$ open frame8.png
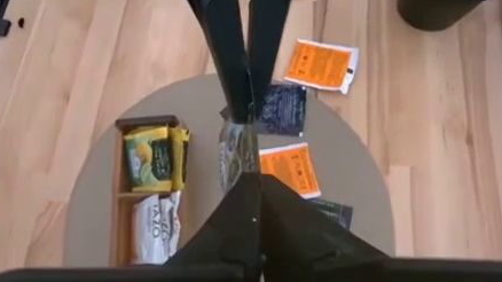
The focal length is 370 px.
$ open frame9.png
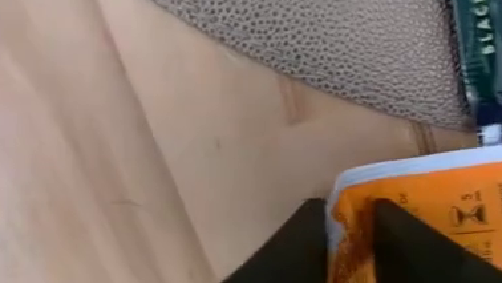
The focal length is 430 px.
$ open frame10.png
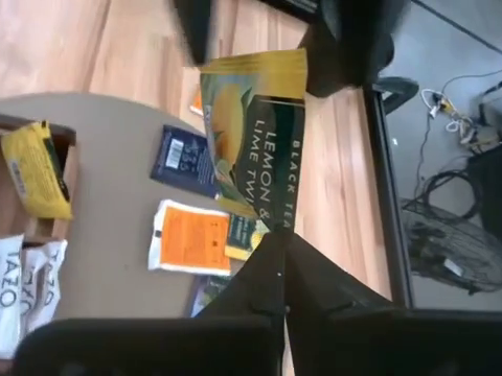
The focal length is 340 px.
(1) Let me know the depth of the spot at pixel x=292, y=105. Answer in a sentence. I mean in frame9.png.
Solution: From where the picture was taken, the spot at pixel x=292, y=105 is about 94 mm away.
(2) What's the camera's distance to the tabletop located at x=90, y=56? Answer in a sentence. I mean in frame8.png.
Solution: From the lens, the tabletop located at x=90, y=56 is about 507 mm away.
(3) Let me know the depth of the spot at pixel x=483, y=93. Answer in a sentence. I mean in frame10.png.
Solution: The distance between the lens and the spot at pixel x=483, y=93 is 2756 mm.
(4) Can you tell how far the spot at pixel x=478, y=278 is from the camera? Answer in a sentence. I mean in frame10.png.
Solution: The spot at pixel x=478, y=278 lies at roughly 1160 mm from the camera.
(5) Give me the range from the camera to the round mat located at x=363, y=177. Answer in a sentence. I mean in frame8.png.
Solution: Seen from the camera, the round mat located at x=363, y=177 lies at a depth of 438 mm.
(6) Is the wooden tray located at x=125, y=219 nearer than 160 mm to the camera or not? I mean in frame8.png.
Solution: No
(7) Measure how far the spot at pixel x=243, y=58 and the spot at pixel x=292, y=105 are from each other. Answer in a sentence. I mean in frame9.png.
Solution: The spot at pixel x=243, y=58 and the spot at pixel x=292, y=105 are 14 mm apart.
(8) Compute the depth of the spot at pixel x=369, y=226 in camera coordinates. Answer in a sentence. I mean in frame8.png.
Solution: The z-distance from the camera to the spot at pixel x=369, y=226 is 421 mm.
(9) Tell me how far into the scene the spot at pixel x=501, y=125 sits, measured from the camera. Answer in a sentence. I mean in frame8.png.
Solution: The z-distance from the camera to the spot at pixel x=501, y=125 is 449 mm.
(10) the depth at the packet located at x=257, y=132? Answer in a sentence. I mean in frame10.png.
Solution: The distance between the camera and the packet located at x=257, y=132 comes out to 106 mm.
